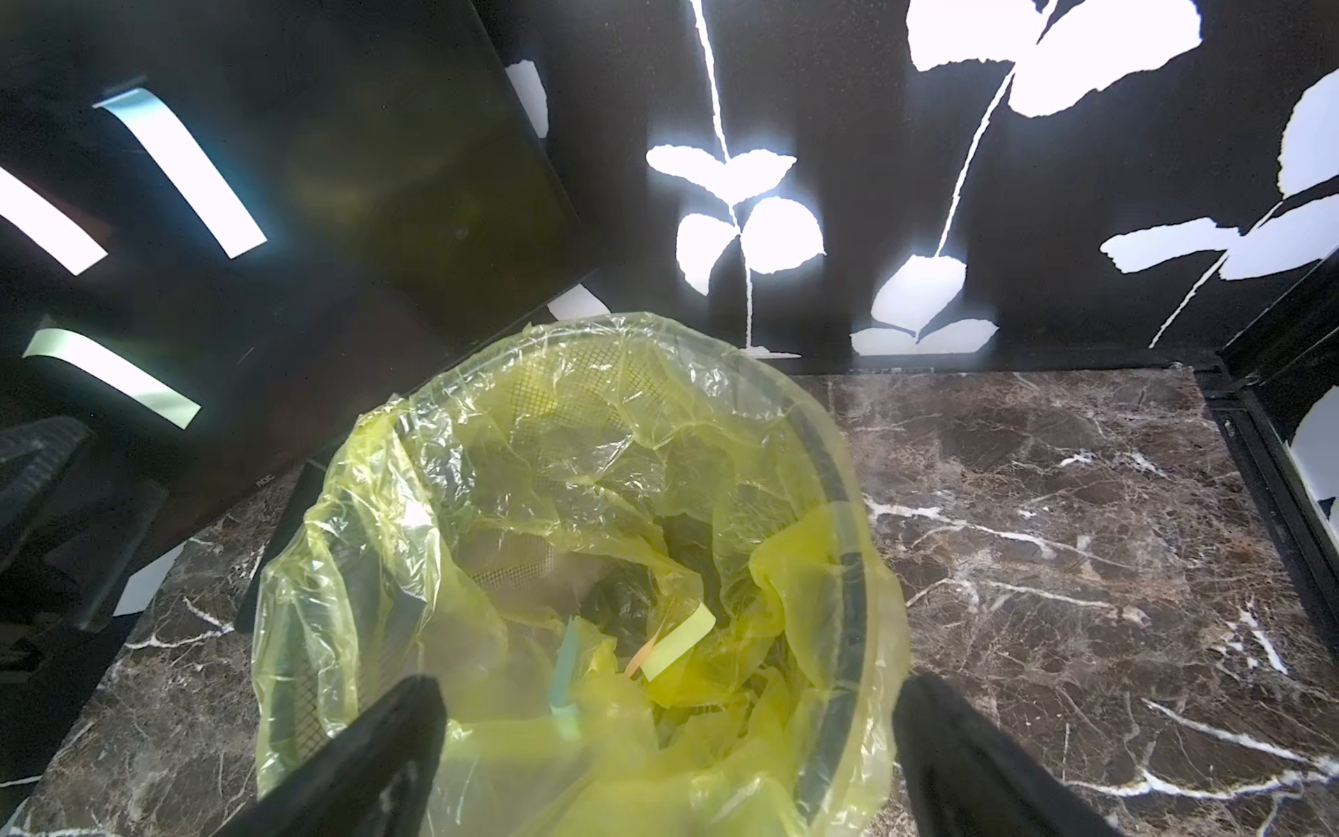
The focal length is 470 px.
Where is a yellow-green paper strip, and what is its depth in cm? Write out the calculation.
Location: (676, 643)
Endpoints: (644, 673), (711, 612)
Size in the image = sqrt((711 - 644)^2 + (673 - 612)^2) = 91 px
Actual size: about 6.7 cm
Distance from the camera = focal length * actual size / size in the image = 470 * 6.7 / 91 = 34.6 cm
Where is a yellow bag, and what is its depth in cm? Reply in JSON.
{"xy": [607, 486], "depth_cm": 33.6}
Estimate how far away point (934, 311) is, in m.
0.48
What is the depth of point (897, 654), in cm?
16.3
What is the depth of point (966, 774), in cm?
7.1
